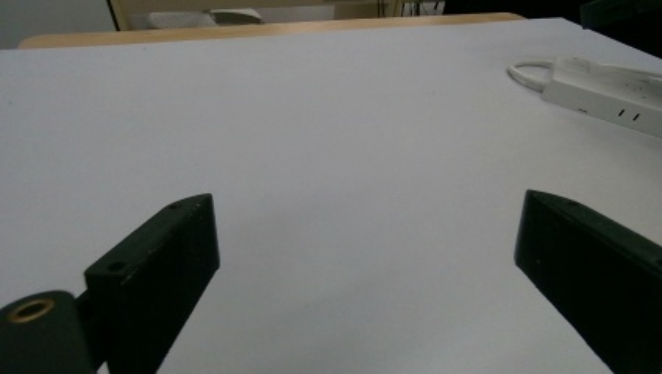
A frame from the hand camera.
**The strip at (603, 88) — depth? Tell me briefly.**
Along the camera's viewing axis, the strip at (603, 88) is 34.1 cm out.

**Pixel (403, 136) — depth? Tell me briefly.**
Along the camera's viewing axis, pixel (403, 136) is 28.4 cm out.

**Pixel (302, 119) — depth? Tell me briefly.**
Along the camera's viewing axis, pixel (302, 119) is 28.9 cm out.

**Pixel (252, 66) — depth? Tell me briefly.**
Along the camera's viewing axis, pixel (252, 66) is 35.2 cm out.

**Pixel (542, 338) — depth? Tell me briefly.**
Along the camera's viewing axis, pixel (542, 338) is 16.7 cm out.

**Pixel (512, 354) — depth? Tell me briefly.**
Along the camera's viewing axis, pixel (512, 354) is 16.0 cm out.

